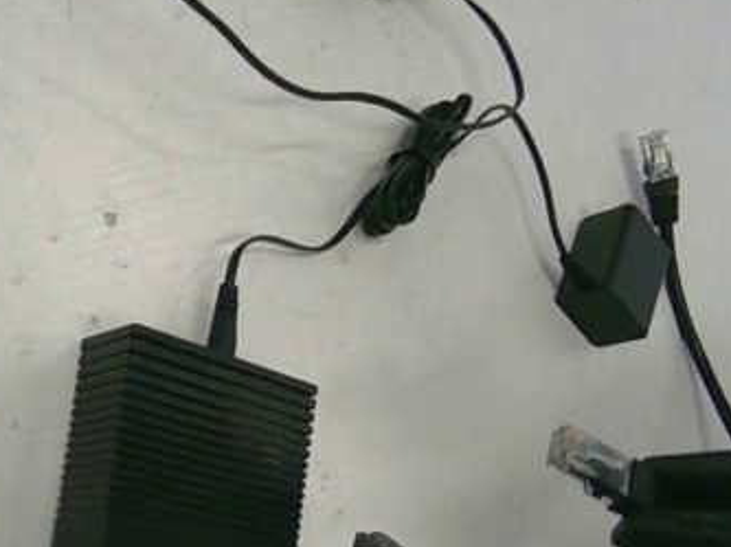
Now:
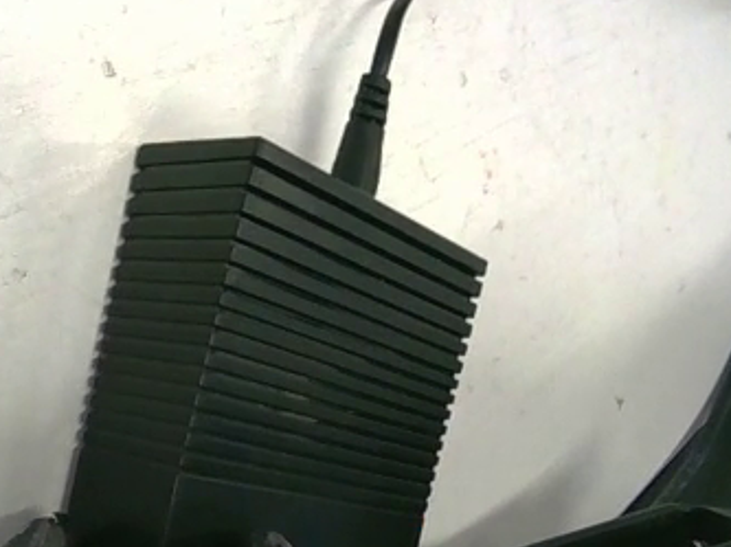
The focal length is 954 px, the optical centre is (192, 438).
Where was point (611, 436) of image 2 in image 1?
out of view
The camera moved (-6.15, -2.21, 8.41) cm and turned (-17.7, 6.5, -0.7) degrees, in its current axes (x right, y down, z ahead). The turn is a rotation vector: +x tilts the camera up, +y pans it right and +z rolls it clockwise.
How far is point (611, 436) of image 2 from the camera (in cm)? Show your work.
In image 1: out of view, so can't triangulate
Depth by eye ≈ 28.8 cm
